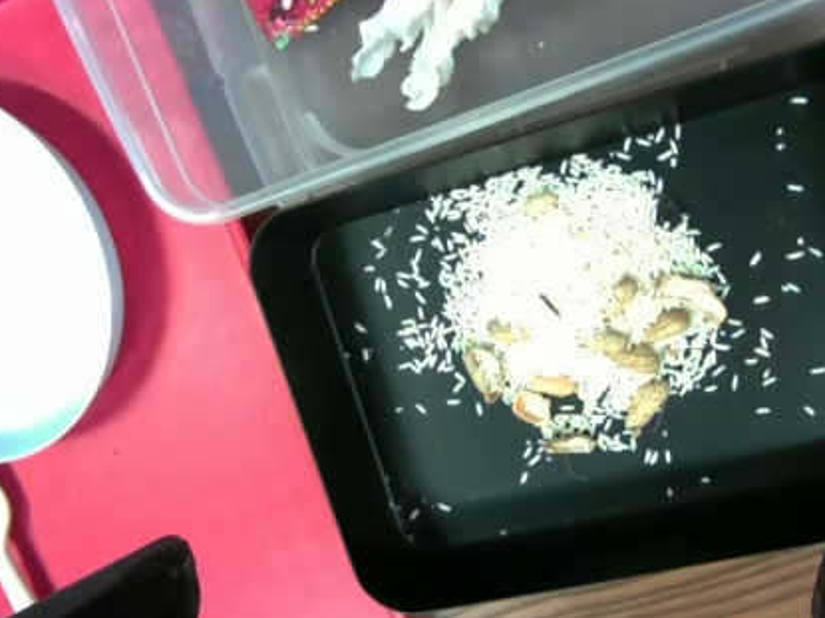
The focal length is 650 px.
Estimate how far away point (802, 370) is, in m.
0.278
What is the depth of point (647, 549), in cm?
28.8
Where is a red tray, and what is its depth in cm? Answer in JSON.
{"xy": [181, 462], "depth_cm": 33.2}
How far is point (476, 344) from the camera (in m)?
0.295
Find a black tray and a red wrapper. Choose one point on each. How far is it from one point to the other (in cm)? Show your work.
Black tray: pixel (786, 477), depth ≈ 28.9 cm
Red wrapper: pixel (287, 6), depth ≈ 26.3 cm
Offset across the image ≈ 29.4 cm
Depth offset = 28.9 - 26.3 = 2.6 cm
Distance = √(offset across the image² + depth offset²) = √(29.4² + 2.6²) = 29.5 cm
